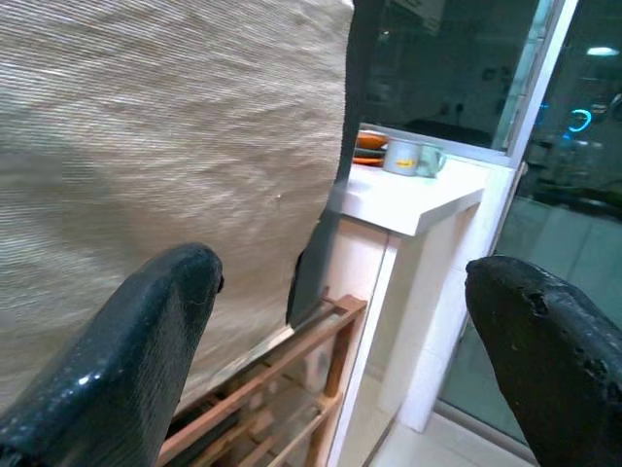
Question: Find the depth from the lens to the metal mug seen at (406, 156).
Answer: about 88.6 cm

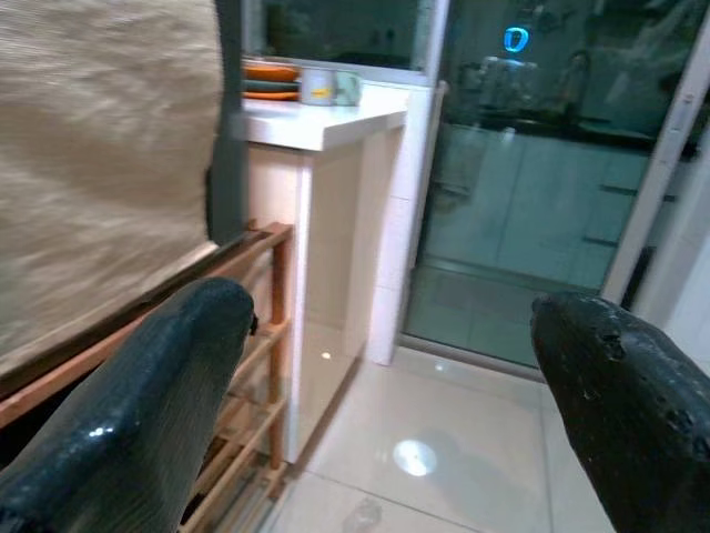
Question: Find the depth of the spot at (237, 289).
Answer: about 9.1 cm

